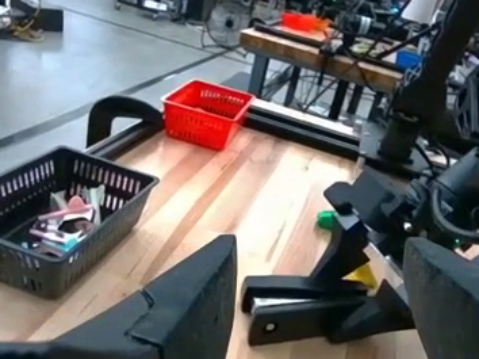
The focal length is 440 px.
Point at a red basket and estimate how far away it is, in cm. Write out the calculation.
Pixel: (200, 122)
Edge pixels: (164, 102), (240, 124)
Size in pixels = √((240 - 164)² + (124 - 102)²) = 79 px
Physical size ≈ 11.4 cm
Depth = focal length · physical size / size in pixels = 440 · 11.4 / 79 = 63.5 cm
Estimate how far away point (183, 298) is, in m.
0.072
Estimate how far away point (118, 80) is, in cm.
326.2
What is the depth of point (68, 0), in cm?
487.1
